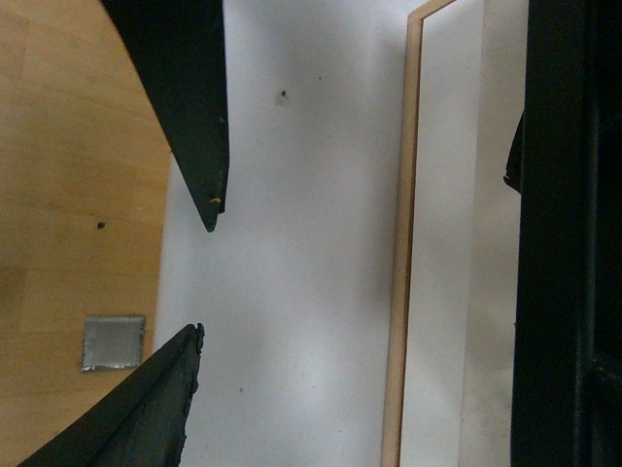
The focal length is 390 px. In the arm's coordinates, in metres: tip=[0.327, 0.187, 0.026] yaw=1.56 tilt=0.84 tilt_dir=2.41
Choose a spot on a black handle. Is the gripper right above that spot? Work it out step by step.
Black handle: pixel (564, 293)
Spot straight below the gripper: (177, 291)
Error right in the picture ≈ 0.020 m
Error up in the picture ≈ 0.010 m
Picture right, in the arm's axes = (cos(yaw), sin(yaw)) = (cos(1.56), sin(1.56)) = (0.011, 1.000)
Picture up, in the arm's axes = (-sin(yaw), cos(yaw)) = (-1.000, 0.011)
Move = error right × picture right + error up × picture up = 0.020 × (0.011, 1.000) + 0.010 × (-1.000, 0.011) = (-0.010, 0.020) m
Target = tip + move = (0.327, 0.187) + (-0.010, 0.020) = (0.317, 0.207) m
Distance to move = √((-0.010)² + 0.020²) = 0.022 m
Lined up (within 0.02 m)? 0.022 ≥ 0.02, so no
